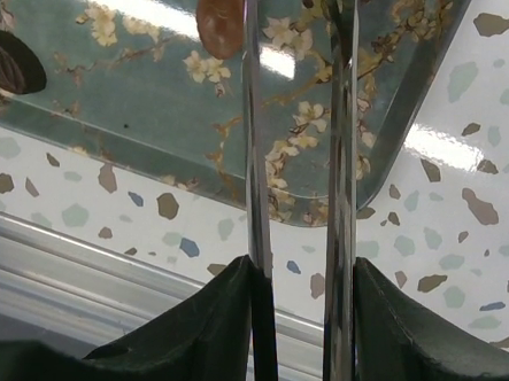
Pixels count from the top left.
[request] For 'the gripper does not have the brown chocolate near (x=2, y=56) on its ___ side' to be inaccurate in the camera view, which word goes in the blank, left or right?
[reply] left
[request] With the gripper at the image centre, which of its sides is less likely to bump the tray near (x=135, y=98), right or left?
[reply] right
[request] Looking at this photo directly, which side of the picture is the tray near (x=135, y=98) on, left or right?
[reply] left
